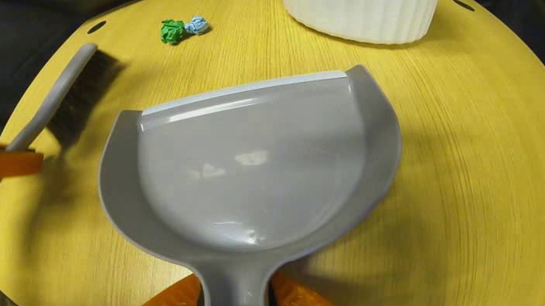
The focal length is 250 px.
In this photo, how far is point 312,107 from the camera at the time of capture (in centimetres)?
18.8

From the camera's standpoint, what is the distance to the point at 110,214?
0.124 m

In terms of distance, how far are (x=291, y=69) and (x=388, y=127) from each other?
116 millimetres

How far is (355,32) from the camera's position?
21.6 cm

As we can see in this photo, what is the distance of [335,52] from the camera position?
9.01 inches

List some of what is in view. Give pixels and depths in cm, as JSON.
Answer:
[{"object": "dustpan", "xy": [251, 175], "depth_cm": 17.0}]

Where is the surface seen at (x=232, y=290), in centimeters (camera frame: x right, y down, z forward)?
(-1.7, 7.4, 9.9)

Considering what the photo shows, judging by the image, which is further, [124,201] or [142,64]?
[142,64]

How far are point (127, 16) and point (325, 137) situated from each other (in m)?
0.492

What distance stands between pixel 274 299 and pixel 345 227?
0.173 feet

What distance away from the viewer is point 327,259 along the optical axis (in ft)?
0.450

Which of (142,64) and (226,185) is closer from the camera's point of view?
(226,185)

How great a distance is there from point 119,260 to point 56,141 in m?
0.201

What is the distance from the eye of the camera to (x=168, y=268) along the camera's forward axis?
144 millimetres

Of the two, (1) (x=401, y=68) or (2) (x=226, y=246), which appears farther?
(1) (x=401, y=68)

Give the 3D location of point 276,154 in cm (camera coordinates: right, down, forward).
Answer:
(0.3, 0.1, 17.5)

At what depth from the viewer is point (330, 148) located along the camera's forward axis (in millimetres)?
173

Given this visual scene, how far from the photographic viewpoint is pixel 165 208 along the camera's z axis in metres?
0.161
